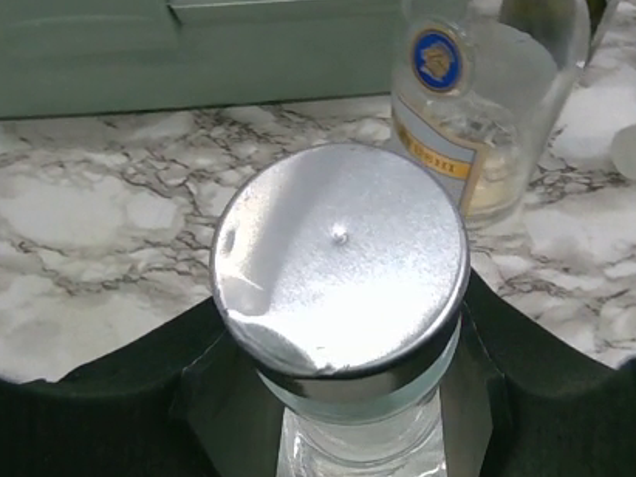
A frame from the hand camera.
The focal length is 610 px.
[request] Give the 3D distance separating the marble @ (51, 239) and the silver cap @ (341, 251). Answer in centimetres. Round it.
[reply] That's roughly 35 centimetres.
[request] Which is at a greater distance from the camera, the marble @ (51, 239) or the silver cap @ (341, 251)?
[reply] It's the marble.
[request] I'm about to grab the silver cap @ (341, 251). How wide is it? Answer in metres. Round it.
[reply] Just about 0.03 metres.
